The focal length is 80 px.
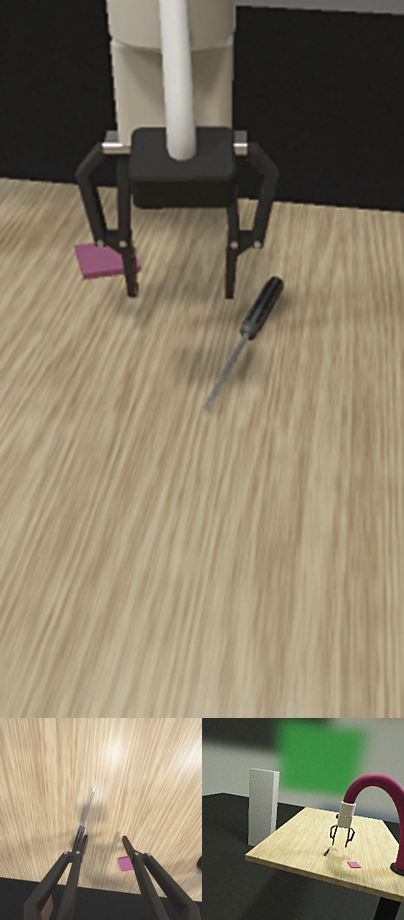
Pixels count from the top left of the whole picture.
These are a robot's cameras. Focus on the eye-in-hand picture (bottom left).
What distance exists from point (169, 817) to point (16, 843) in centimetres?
36.0

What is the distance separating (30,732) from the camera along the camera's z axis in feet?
0.40

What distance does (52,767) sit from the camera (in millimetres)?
139

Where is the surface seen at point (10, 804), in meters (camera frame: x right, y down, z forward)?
(-0.183, -0.029, 0.165)

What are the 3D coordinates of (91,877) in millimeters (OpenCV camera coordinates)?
(-29, 178, 248)

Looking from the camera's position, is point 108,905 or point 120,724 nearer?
point 120,724

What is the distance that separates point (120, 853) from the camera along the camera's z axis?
0.684 ft

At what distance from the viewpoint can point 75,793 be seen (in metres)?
0.15

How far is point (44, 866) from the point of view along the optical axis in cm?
23.3

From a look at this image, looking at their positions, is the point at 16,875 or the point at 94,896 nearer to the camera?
the point at 16,875

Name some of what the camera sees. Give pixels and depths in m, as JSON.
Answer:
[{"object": "screwdriver", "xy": [82, 827], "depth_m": 0.170}, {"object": "tile", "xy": [125, 863], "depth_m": 0.213}]

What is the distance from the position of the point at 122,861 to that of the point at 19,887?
2.74 metres

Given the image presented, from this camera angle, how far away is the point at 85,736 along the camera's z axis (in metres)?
0.12

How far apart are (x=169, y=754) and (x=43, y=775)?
0.21 metres

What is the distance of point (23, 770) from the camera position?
141mm

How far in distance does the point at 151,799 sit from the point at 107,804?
0.277 ft

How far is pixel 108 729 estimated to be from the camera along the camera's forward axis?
0.390 feet

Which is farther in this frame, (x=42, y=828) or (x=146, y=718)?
(x=42, y=828)
